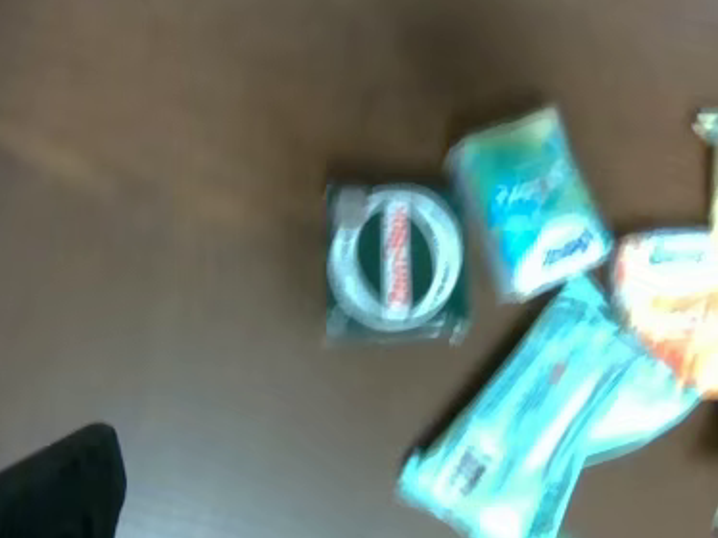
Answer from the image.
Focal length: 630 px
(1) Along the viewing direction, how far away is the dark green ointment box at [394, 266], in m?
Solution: about 0.264 metres
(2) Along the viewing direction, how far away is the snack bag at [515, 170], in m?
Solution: about 0.270 metres
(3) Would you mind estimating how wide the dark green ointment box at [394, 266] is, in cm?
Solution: about 5.9 centimetres
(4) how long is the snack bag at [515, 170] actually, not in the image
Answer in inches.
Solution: about 2.9 inches
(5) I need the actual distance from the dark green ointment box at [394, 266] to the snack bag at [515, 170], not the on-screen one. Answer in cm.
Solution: about 6.6 centimetres
